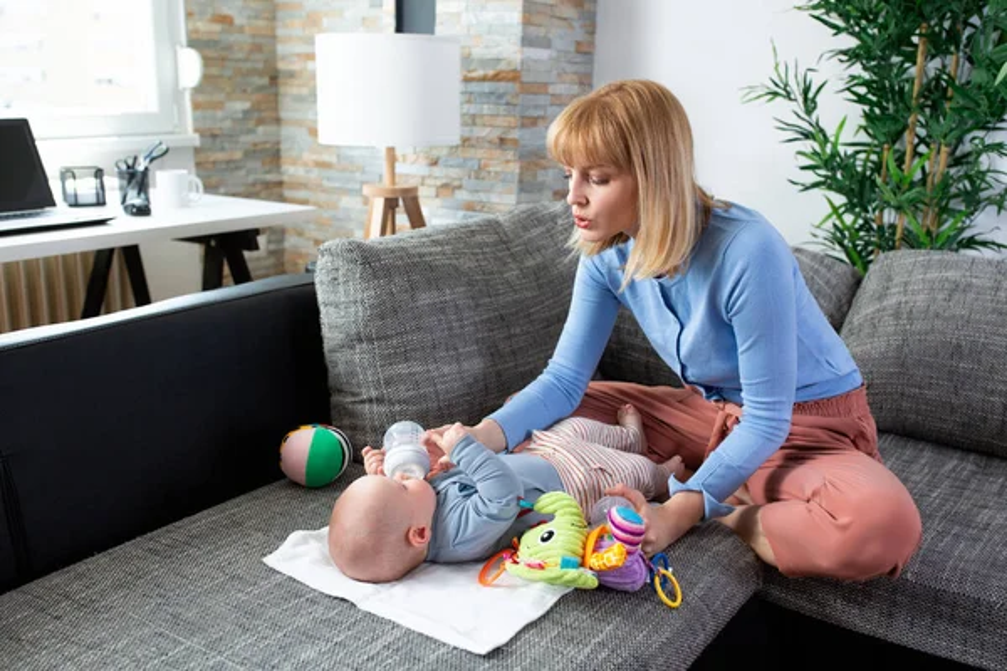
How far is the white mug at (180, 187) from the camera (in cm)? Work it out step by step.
Endpoints: (151, 192), (203, 192)
True span ≈ 16.1 cm
Span in pixels = 203 − 151 = 52 px
Focal length ≈ 980 px
Depth = focal length × true span ÷ span in pixels = 980 × 16.1 ÷ 52 = 303.4 cm
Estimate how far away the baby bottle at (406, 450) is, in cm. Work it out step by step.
Endpoints: (406, 420), (406, 477)
True span ≈ 8.7 cm
Span in pixels = 477 − 420 = 57 px
Depth = focal length × true span ÷ span in pixels = 980 × 8.7 ÷ 57 = 149.6 cm
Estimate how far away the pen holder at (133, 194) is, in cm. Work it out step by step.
Endpoints: (133, 167), (136, 216)
True span ≈ 14.3 cm
Span in pixels = √((136 − 133)² + (216 − 167)²) = 49 px
Depth = focal length × true span ÷ span in pixels = 980 × 14.3 ÷ 49 = 286.0 cm
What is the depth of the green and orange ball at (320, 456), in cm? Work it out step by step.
Endpoints: (279, 456), (351, 456)
True span ≈ 12.8 cm
Span in pixels = 351 − 279 = 72 px
Depth = focal length × true span ÷ span in pixels = 980 × 12.8 ÷ 72 = 174.2 cm
